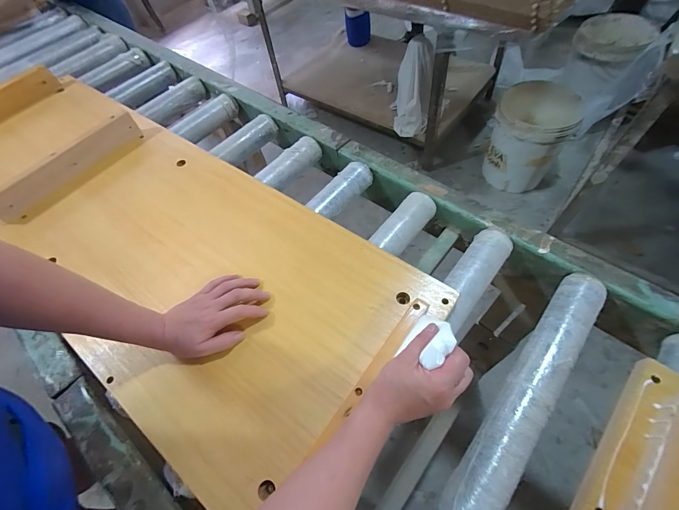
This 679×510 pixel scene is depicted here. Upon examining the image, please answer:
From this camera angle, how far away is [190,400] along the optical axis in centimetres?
43.4

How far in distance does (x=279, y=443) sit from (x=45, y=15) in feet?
5.444

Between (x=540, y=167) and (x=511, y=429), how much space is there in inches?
50.70

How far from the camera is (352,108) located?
5.817 feet

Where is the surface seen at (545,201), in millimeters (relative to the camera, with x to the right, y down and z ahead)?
(916, -237, 1466)

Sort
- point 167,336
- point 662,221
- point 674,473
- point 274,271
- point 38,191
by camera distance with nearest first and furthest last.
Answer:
point 674,473, point 167,336, point 274,271, point 38,191, point 662,221

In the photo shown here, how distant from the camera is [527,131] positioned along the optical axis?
1248mm

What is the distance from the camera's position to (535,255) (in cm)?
55.1

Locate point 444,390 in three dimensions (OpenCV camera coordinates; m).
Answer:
(0.107, 0.139, 0.337)

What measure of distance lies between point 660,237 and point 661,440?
4.498ft

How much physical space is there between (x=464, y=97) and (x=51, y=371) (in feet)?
6.025

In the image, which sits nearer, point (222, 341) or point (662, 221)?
point (222, 341)

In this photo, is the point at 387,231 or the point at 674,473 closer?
the point at 674,473

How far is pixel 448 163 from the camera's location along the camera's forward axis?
1.687m

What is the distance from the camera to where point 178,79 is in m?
0.955

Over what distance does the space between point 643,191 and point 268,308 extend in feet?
5.741

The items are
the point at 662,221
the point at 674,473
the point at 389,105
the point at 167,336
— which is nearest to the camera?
the point at 674,473

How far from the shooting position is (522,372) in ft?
1.478

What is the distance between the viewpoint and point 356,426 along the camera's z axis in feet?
1.094

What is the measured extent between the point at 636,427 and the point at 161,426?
0.563 meters

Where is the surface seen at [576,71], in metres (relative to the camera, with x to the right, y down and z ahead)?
(1.135, -0.881, 1.579)

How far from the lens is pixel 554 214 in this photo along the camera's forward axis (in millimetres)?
1444

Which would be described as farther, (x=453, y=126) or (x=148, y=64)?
(x=453, y=126)
